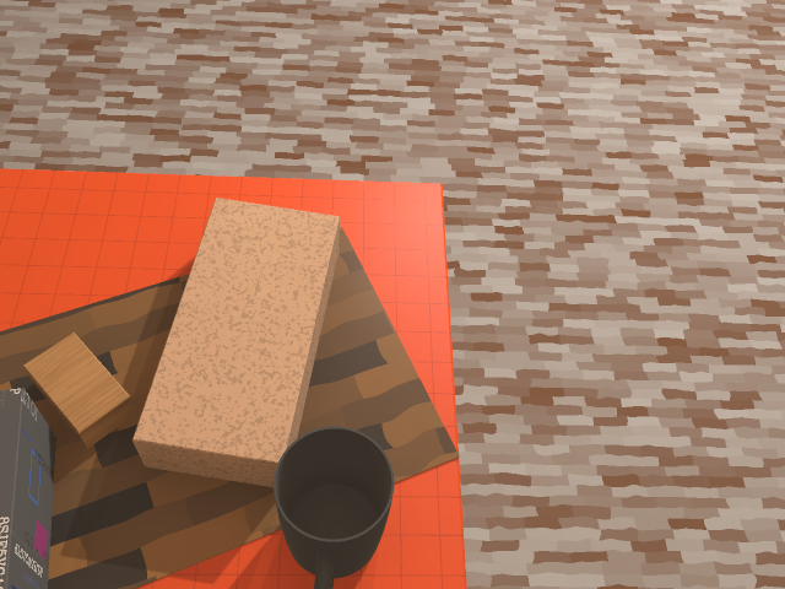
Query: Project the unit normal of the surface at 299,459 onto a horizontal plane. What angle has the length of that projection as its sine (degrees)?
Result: 89 deg
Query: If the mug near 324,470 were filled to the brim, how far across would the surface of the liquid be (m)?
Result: 0.069 metres
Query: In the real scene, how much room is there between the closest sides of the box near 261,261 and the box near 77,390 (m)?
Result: 0.018 metres
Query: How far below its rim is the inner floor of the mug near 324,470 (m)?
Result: 0.087 metres
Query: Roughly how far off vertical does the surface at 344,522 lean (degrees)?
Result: 90 deg
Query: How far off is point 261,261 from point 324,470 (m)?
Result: 0.170 metres
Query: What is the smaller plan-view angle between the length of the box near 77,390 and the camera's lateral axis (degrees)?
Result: 46 deg
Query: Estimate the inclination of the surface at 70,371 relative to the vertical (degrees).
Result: 90 deg
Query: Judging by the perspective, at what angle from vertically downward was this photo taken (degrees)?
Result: 34 deg
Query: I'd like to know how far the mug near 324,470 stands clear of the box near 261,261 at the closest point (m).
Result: 0.010 metres
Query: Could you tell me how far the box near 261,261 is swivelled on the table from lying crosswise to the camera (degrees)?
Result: 82 deg
